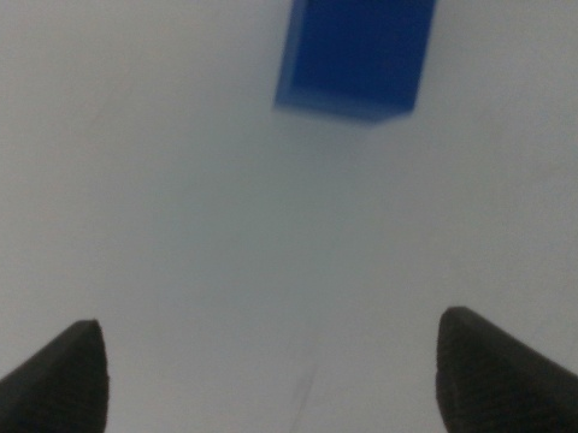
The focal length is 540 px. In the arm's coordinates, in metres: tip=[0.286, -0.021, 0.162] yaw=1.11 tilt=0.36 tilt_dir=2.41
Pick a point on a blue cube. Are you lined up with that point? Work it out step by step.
Blue cube: pixel (357, 42)
Where the gripper would land: (243, 269)
Error right in the image ≈ 0.042 m
Error up in the image ≈ 0.088 m
Image right, in the arm's axes = (cos(yaw), sin(yaw)) = (cos(1.11), sin(1.11)) = (0.445, 0.896)
Image up, in the arm's axes = (-sin(yaw), cos(yaw)) = (-0.896, 0.445)
Move = error right * image right + error up * image up = 0.042 * (0.445, 0.896) + 0.088 * (-0.896, 0.445) = (-0.060, 0.077) m
New position = tip + move = (0.286, -0.021) + (-0.060, 0.077) = (0.226, 0.056) m
Length of the move = sqrt((-0.060)^2 + 0.077^2) = 0.098 m
Lined up (within 0.02 m)? 0.098 >= 0.02, so no
